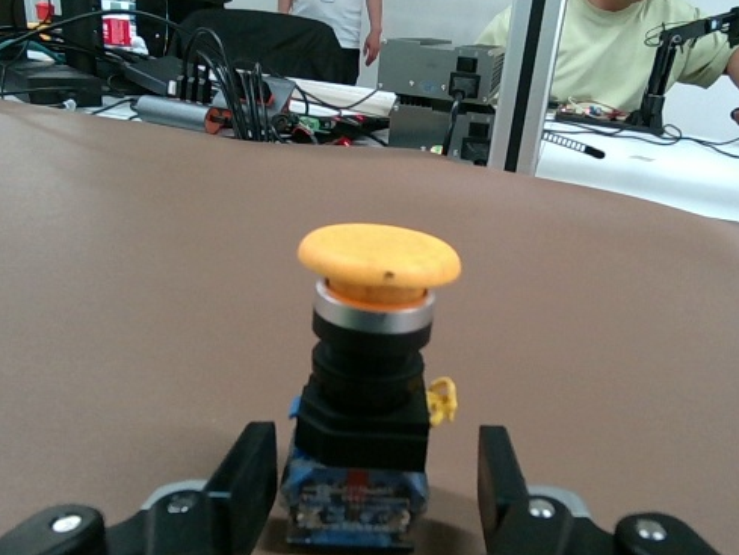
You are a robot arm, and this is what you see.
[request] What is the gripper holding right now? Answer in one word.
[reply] Nothing
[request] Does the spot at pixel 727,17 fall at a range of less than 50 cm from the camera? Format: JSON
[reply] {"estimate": false}
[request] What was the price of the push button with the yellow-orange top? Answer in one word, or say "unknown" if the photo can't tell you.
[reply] Unknown
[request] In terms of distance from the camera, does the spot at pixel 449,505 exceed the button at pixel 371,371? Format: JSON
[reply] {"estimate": true}
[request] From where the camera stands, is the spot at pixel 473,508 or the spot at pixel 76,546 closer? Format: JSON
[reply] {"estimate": "spot at pixel 76,546"}
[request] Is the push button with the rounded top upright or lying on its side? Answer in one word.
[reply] Upright
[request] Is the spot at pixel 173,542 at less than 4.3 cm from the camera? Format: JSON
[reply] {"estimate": false}
